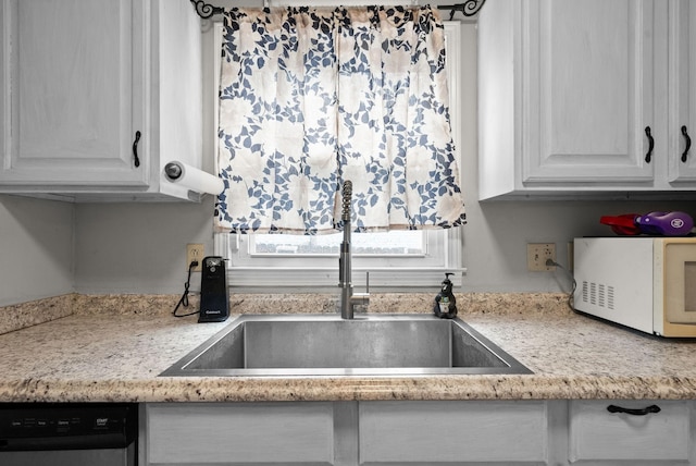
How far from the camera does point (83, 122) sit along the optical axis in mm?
1266

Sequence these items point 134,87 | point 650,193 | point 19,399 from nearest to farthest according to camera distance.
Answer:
1. point 19,399
2. point 134,87
3. point 650,193

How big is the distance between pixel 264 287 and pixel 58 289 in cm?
81

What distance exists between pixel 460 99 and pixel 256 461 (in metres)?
1.50

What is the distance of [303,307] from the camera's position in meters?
1.64

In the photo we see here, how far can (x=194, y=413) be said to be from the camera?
929mm

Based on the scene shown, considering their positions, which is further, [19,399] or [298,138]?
[298,138]

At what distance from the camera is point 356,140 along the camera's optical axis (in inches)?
63.4

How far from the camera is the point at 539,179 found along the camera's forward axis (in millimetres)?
1326

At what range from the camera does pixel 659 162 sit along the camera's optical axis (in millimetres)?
1333

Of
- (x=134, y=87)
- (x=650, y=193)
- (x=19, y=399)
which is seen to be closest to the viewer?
(x=19, y=399)

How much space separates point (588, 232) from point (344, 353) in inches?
44.5

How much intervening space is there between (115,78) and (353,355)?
1.24 m

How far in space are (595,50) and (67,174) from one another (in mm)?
1755

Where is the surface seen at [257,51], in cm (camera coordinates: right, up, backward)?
(-37, 73, -162)

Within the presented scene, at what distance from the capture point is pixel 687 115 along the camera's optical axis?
4.32ft

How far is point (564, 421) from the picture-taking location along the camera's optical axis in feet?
3.13

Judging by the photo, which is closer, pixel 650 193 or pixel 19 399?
pixel 19 399

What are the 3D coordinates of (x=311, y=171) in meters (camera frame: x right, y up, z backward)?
(-0.15, 0.25, -1.62)

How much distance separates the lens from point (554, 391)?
35.7 inches

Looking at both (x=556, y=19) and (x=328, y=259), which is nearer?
(x=556, y=19)

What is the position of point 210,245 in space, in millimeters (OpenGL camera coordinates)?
(-580, -53, -1686)

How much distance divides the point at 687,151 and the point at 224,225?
1.66 metres
